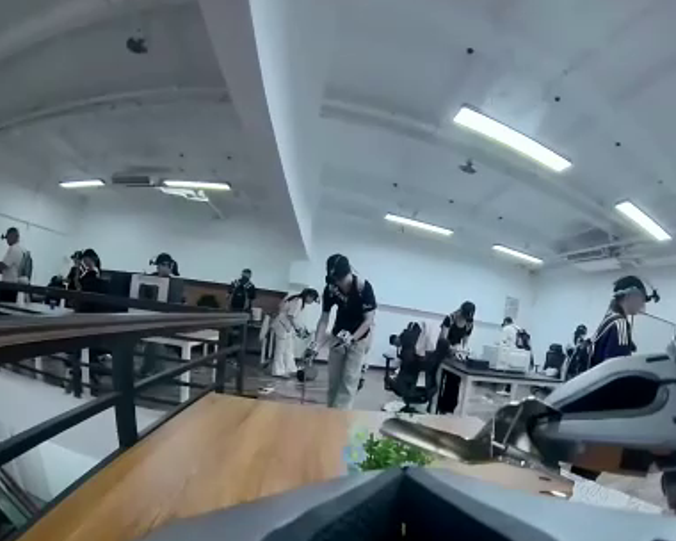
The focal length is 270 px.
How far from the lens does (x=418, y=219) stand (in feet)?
14.182

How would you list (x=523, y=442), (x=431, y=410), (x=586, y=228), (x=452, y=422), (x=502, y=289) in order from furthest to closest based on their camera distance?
1. (x=502, y=289)
2. (x=586, y=228)
3. (x=431, y=410)
4. (x=452, y=422)
5. (x=523, y=442)

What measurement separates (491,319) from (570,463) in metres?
5.236

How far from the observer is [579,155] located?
2253 mm

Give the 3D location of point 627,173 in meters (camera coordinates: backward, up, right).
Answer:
(-2.056, 1.394, 3.218)

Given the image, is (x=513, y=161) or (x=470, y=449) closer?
(x=470, y=449)

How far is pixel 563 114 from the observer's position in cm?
192.6

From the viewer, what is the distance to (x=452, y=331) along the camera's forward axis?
264.2 centimetres

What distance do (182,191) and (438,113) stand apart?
3906 mm

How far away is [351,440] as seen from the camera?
31.9 cm

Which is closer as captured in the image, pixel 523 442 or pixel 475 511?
pixel 475 511

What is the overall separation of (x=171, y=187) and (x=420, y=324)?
4403 millimetres

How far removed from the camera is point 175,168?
445.0 cm

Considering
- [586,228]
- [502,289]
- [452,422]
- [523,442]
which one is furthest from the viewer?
[502,289]

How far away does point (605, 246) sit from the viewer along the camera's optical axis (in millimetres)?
2991

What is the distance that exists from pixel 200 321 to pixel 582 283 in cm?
556.0

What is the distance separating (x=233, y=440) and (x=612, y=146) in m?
3.774

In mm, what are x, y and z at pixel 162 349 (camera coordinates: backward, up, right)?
(-2522, -714, -1818)

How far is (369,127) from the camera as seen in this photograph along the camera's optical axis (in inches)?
116.31

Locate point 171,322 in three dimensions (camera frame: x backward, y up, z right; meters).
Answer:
(-0.926, -0.164, -0.611)

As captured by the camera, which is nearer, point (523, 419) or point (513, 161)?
point (523, 419)

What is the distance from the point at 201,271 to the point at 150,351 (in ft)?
8.783

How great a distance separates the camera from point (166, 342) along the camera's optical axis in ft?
6.557
